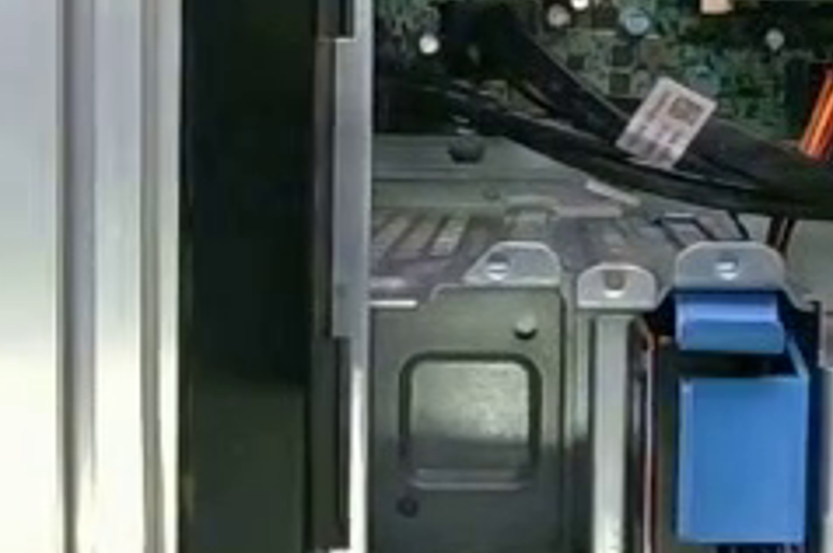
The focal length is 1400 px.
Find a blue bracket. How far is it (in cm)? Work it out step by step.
Pixel: (747, 411)
Edge pixels: (743, 295), (743, 540)
Size in pixels = 540 - 295 = 245 px
Real size: about 3.9 cm
Distance = focal length * real size / size in pixels = 1400 * 3.9 / 245 = 22.3 cm
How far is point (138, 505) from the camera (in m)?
0.37
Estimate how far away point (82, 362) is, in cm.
37.2
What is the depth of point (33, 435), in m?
0.37
